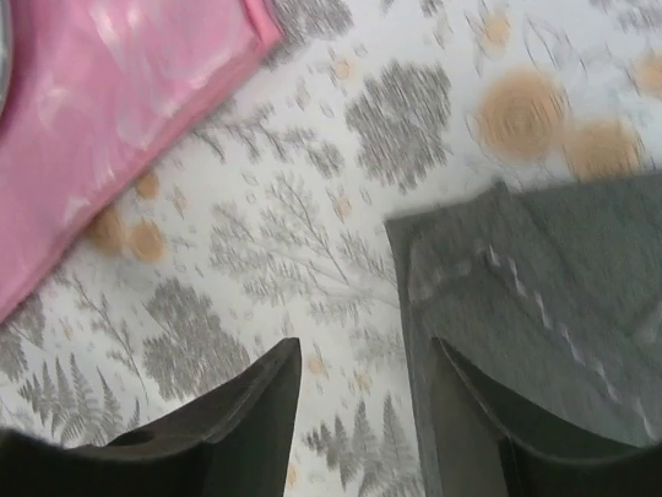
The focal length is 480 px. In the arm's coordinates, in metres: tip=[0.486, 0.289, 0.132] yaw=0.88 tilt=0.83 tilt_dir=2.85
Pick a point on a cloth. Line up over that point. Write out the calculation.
Cloth: pixel (603, 298)
Spot straight below the gripper: (448, 299)
Gap right in the image ≈ 0.072 m
Gap up in the image ≈ 0.004 m
Image right, in the arm's axes = (cos(yaw), sin(yaw)) = (cos(0.88), sin(0.88)) = (0.637, 0.771)
Image up, in the arm's axes = (-sin(yaw), cos(yaw)) = (-0.771, 0.637)
Move = gap right · image right + gap up · image up = 0.072 · (0.637, 0.771) + 0.004 · (-0.771, 0.637) = (0.043, 0.058) m
New position = tip + move = (0.486, 0.289) + (0.043, 0.058) = (0.529, 0.347) m
Length of the move = √(0.043² + 0.058²) = 0.072 m
Already lined up (within 0.02 m)? 0.072 ≥ 0.02, so no
